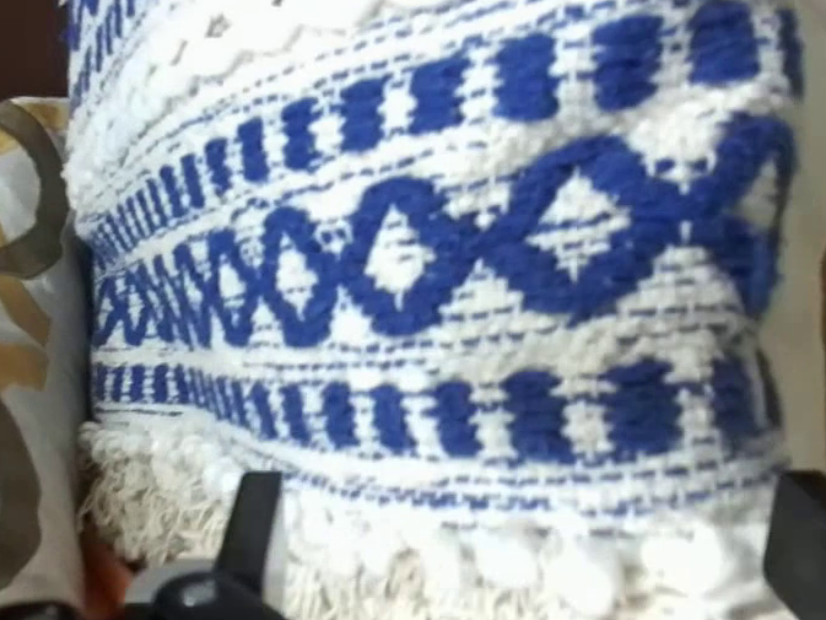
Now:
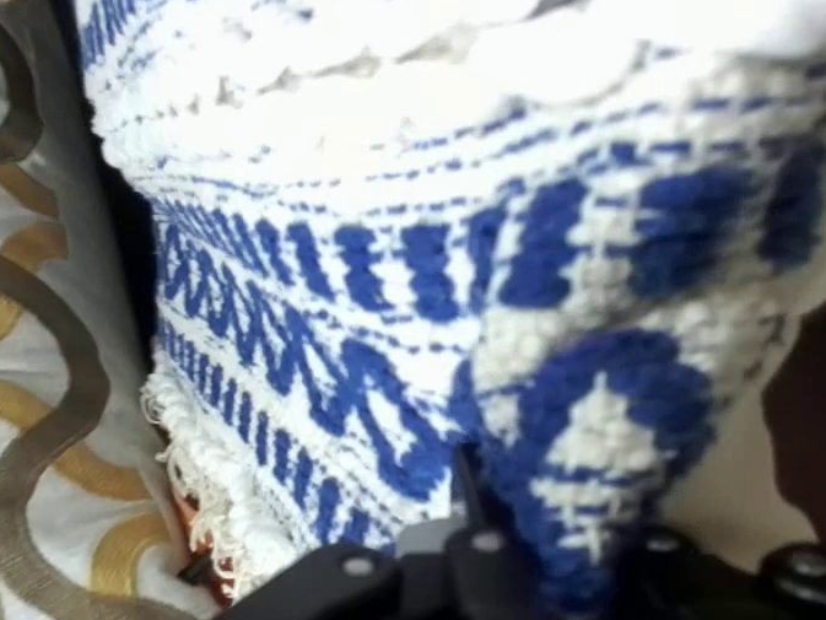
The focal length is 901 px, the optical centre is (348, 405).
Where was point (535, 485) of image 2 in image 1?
moved
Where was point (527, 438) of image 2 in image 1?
moved
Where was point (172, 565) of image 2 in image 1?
out of view
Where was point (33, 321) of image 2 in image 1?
out of view
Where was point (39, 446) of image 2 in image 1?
out of view
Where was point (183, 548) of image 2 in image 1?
out of view
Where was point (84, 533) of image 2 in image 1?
out of view
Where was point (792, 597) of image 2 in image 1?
on the gripper
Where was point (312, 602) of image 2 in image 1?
on the gripper
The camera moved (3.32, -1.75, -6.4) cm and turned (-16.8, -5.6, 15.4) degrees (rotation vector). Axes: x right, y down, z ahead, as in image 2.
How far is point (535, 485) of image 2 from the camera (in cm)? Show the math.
Same point in image 1: it moved, so can't triangulate
Depth ~ 12.8 cm
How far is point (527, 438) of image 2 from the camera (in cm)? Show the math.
Same point in image 1: it moved, so can't triangulate
Depth ~ 12.8 cm
